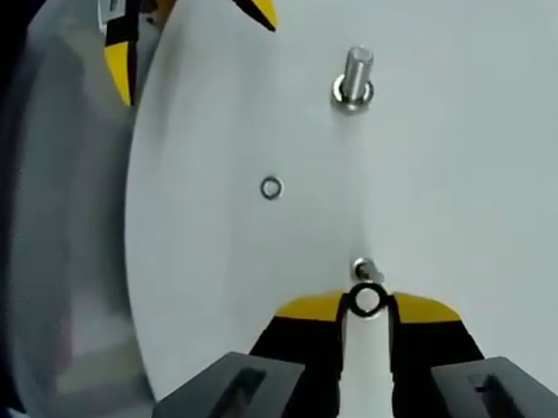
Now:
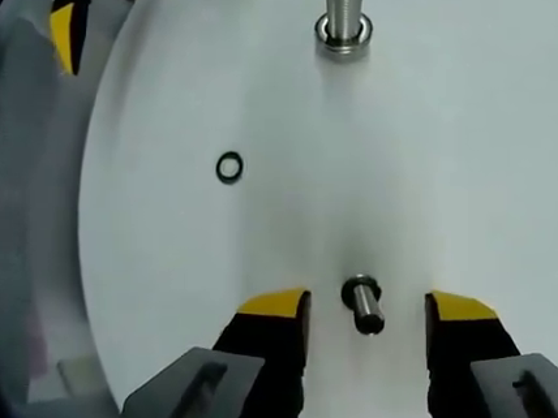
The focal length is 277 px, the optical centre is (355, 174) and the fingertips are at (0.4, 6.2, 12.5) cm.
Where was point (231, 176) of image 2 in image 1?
[272, 195]
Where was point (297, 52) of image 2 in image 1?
[316, 102]
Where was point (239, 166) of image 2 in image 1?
[278, 187]
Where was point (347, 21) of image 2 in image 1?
[357, 87]
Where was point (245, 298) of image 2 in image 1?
[283, 302]
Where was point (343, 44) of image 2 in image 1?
[352, 103]
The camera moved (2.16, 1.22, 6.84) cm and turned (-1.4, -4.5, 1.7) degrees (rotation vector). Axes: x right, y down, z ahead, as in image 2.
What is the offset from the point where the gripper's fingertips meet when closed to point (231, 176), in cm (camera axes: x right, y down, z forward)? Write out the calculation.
Same point in image 1: (272, 195)
Lens distortion: too large to triangulate
Depth ≈ 14.7 cm
Right of the camera ≈ -7.1 cm
Down from the camera ≈ 0.1 cm
From the fingertips = (right, down, depth) − fingertips = (-7.1, 0.1, 14.7) − (0.4, 6.2, 12.5) = (-7.5, -6.1, 2.2) cm
Between the fingers? no
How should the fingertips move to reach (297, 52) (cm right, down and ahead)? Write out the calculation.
Same point in image 1: (316, 102)
Lens distortion: too large to triangulate
Depth ≈ 16.8 cm
Right of the camera ≈ -3.8 cm
Down from the camera ≈ -8.1 cm
From the fingertips = (right, down, depth) − fingertips = (-3.8, -8.1, 16.8) − (0.4, 6.2, 12.5) = (-4.2, -14.3, 4.3) cm
Between the fingers? no
